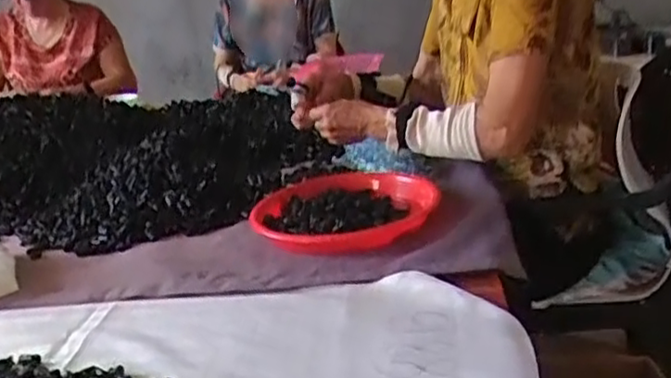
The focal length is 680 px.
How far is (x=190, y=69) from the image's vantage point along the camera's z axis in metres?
1.98

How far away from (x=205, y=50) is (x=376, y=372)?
4.967 ft

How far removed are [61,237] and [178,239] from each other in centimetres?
19.0

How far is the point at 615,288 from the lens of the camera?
33.98 inches

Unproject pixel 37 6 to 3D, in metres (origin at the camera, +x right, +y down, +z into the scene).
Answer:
(-0.749, -0.460, 1.720)

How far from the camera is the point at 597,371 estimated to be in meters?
0.89

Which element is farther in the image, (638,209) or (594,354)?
(594,354)

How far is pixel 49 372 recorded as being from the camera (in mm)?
617

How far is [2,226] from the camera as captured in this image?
1.03 metres

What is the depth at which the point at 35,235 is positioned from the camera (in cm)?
96.8

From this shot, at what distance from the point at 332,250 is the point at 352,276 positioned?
5.2 cm

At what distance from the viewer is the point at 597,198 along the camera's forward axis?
797 millimetres

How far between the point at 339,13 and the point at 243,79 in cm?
30.9

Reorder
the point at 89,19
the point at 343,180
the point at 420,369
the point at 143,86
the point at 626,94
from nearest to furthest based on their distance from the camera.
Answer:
1. the point at 420,369
2. the point at 626,94
3. the point at 343,180
4. the point at 89,19
5. the point at 143,86

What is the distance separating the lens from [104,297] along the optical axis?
75.8 centimetres

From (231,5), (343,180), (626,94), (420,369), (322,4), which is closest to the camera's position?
(420,369)

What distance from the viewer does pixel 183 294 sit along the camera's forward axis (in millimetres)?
753

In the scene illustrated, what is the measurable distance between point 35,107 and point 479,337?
38.50 inches

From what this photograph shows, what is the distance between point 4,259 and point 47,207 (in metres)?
0.26

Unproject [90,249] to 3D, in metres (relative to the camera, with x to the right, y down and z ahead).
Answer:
(-0.323, 0.080, 0.901)

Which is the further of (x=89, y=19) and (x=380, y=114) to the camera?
(x=89, y=19)

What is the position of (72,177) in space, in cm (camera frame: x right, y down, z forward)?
(-43.2, -1.9, 112.6)

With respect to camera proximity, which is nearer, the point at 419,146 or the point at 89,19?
the point at 419,146
